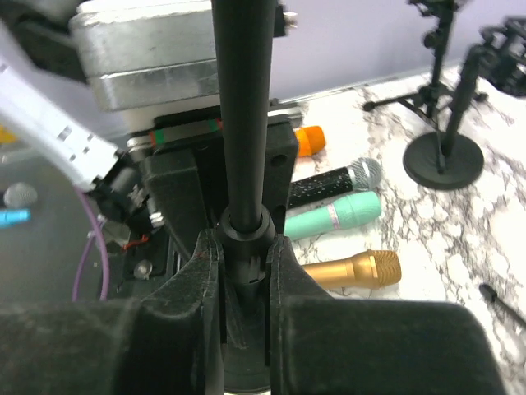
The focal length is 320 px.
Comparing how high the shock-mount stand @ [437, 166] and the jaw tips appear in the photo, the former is higher.
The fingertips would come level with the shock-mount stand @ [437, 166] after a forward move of 252 mm.
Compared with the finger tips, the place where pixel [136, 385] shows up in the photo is lower.
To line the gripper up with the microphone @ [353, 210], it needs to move 127 mm right.
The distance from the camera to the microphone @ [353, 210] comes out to 436 mm.
